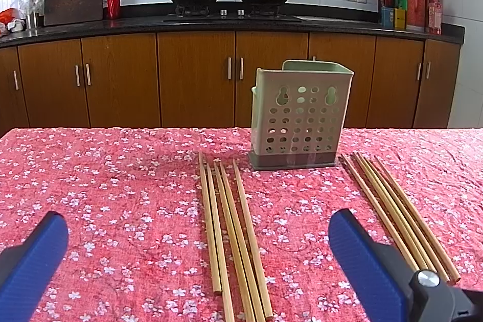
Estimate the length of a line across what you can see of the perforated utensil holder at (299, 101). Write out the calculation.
True size ≈ 16.0 cm
Edges: (299, 167), (304, 60)
Size in the image = √((304 − 299)² + (167 − 60)²) = 107 px
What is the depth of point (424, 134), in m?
0.560
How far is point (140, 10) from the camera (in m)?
1.978
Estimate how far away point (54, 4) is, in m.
1.866
